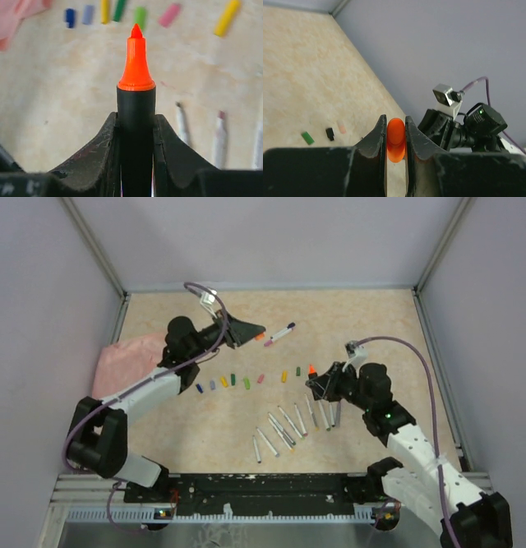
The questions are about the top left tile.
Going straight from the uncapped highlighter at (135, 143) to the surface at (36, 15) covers 526 mm.
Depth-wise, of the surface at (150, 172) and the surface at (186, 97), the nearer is the surface at (150, 172).
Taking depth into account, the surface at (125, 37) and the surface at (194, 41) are 113 mm apart.
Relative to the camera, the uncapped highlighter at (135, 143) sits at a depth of 121 mm.
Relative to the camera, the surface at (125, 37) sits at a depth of 402 mm.
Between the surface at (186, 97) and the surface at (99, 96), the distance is 143 mm.
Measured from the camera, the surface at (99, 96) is 417 mm away.
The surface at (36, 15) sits 575 mm from the camera.
